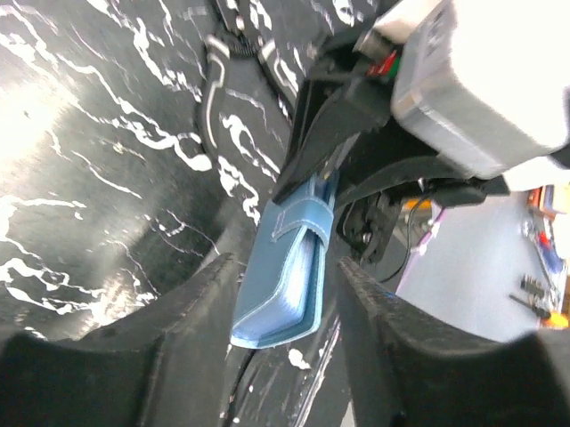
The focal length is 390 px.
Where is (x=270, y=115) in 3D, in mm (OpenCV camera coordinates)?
(-14, -93, 366)

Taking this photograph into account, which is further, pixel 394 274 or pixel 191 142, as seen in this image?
pixel 394 274

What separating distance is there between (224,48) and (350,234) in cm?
21.7

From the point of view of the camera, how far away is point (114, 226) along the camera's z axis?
276 millimetres

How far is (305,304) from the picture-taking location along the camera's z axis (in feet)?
0.63

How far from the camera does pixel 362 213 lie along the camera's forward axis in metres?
0.42

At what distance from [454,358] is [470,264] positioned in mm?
574

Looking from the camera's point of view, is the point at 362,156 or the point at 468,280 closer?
the point at 362,156

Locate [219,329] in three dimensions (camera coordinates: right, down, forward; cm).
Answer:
(-1.9, 3.4, 11.4)

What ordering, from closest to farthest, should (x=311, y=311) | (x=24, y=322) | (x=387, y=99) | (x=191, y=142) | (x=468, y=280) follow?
(x=387, y=99) → (x=311, y=311) → (x=24, y=322) → (x=191, y=142) → (x=468, y=280)

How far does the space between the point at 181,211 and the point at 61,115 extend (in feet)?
0.34

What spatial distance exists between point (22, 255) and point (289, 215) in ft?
0.56

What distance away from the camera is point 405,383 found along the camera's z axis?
0.197ft

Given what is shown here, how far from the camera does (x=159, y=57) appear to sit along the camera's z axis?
1.008 ft

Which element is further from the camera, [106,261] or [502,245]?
[502,245]

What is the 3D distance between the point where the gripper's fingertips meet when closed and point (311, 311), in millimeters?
51

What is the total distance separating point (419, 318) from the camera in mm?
86

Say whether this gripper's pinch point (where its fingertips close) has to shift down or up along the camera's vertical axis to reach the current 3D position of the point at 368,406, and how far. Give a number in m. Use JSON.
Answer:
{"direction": "down", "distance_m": 0.025}

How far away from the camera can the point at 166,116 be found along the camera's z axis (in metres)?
0.31

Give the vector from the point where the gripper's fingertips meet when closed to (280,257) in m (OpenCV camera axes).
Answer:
(-0.002, 0.003, 0.049)

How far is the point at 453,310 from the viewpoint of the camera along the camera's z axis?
1.701ft

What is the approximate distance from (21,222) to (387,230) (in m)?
0.35

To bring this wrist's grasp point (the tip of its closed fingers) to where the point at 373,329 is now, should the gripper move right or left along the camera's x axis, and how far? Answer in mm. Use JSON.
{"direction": "right", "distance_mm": 19}

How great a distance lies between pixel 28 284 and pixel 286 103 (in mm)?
259

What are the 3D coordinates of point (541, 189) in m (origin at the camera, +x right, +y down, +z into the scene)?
(0.444, -0.041, 0.653)

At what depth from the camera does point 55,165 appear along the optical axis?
0.26 m

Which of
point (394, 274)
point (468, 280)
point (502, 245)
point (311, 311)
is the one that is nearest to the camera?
point (311, 311)
